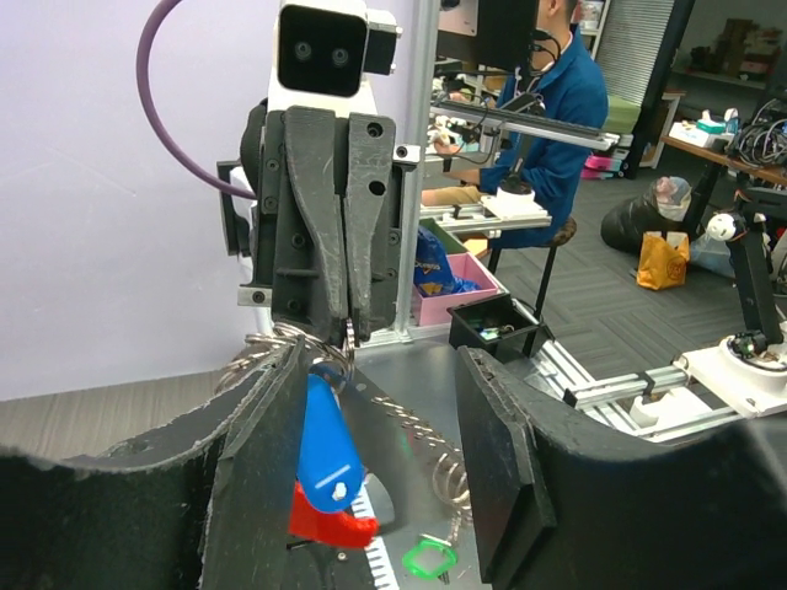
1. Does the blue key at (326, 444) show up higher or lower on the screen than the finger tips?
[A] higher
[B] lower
B
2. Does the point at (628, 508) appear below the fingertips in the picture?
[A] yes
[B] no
A
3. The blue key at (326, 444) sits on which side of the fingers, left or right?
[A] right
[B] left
B
